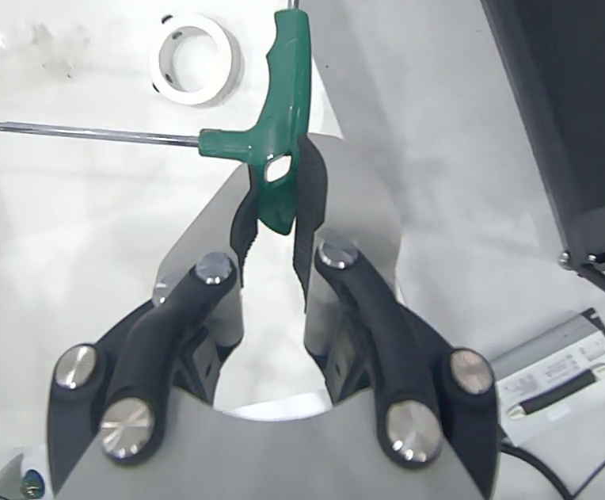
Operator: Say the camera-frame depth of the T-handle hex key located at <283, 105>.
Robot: 12 cm
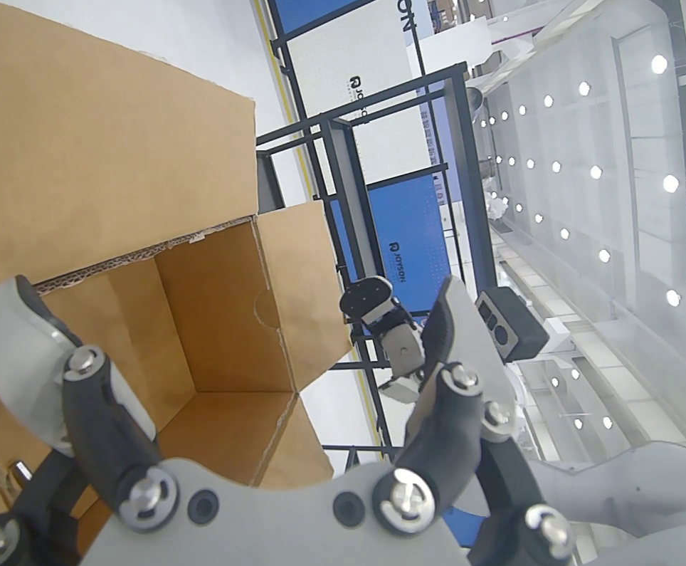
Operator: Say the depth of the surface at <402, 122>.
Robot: 285 cm
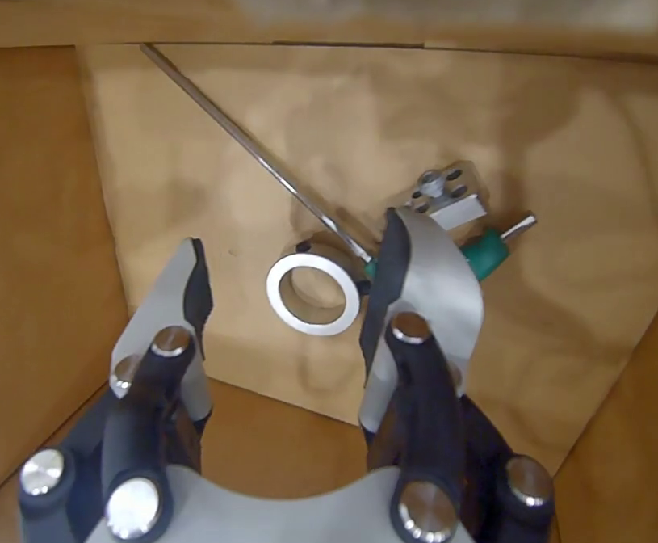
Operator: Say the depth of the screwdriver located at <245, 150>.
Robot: 18 cm
